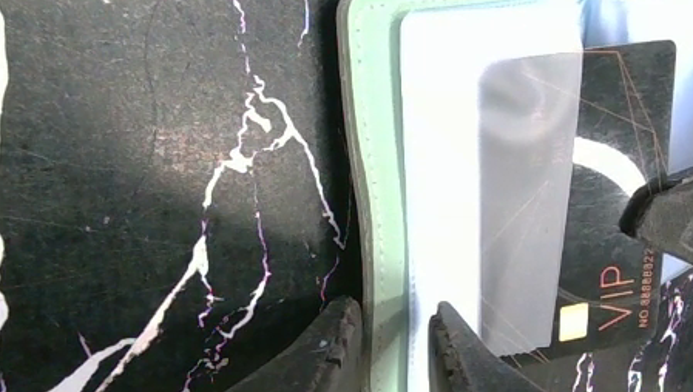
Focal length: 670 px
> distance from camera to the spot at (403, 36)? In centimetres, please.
Looks like 13.1 centimetres.
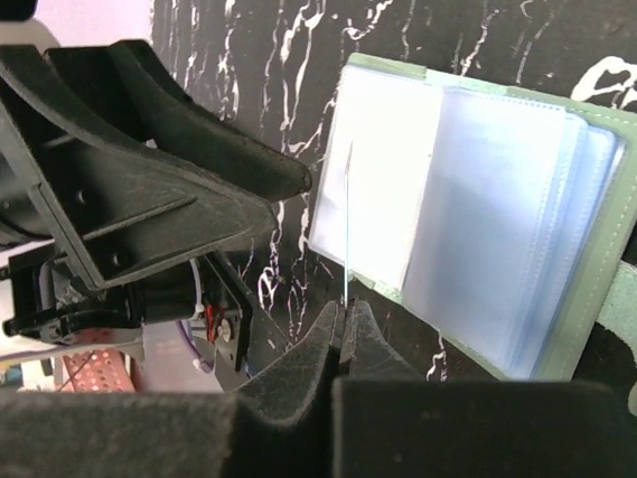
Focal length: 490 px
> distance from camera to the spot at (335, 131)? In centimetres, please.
Looks like 26.1 centimetres.
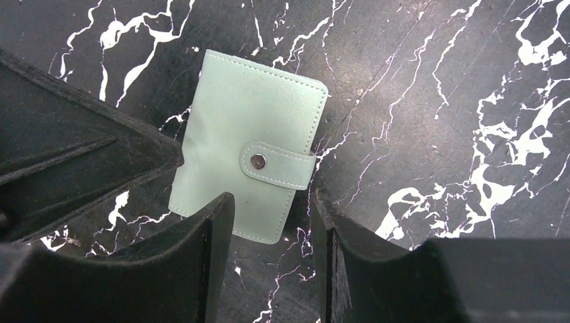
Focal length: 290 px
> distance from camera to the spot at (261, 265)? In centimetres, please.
Looks like 20.4 centimetres.
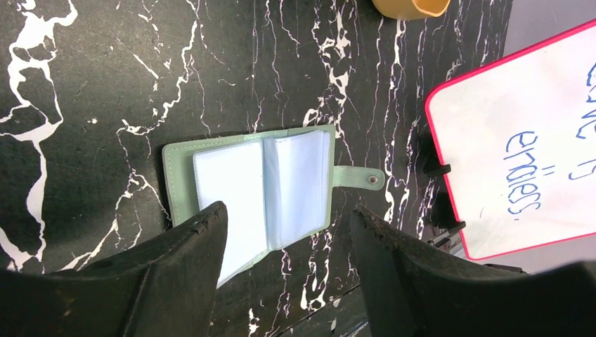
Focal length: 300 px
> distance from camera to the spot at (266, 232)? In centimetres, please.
Looks like 24.8 centimetres.
